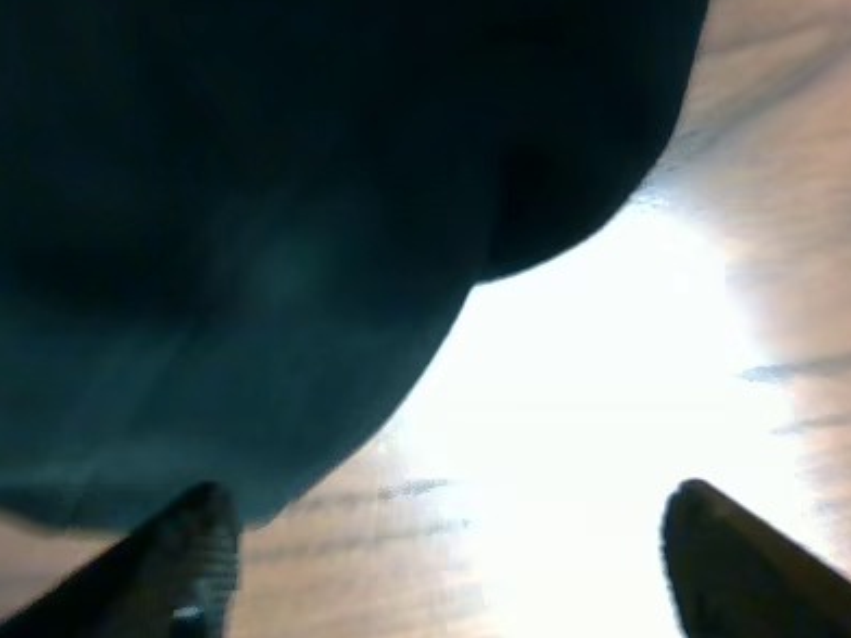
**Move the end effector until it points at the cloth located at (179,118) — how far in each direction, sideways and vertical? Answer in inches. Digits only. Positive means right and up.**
(-2.0, 1.5)

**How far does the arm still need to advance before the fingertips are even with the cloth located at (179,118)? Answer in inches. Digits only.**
2.5

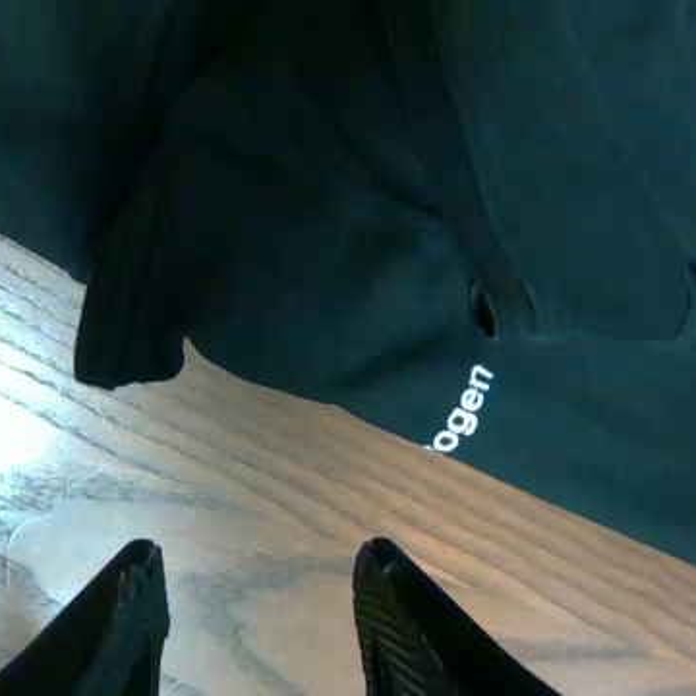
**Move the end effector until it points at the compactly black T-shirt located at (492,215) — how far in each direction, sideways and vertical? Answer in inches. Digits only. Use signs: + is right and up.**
(3.0, 0.9)

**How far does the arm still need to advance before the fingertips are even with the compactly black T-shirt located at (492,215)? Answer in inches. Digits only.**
5.1

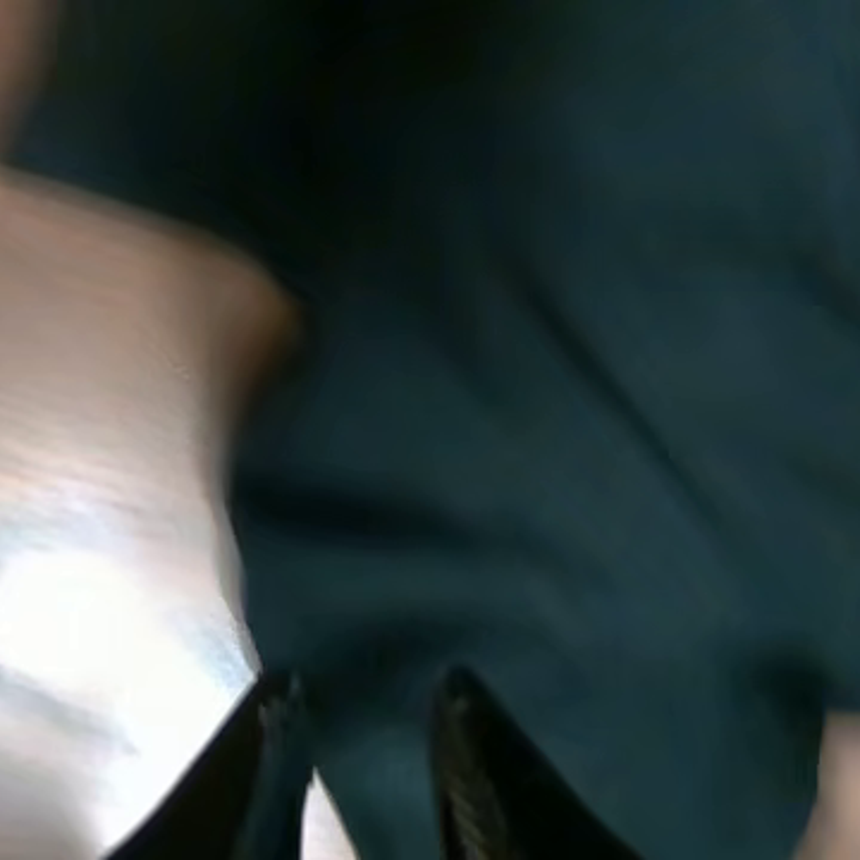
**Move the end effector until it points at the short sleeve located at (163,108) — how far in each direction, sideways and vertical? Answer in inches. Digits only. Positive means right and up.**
(-2.0, 2.3)

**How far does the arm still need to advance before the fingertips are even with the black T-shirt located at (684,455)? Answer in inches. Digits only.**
5.6

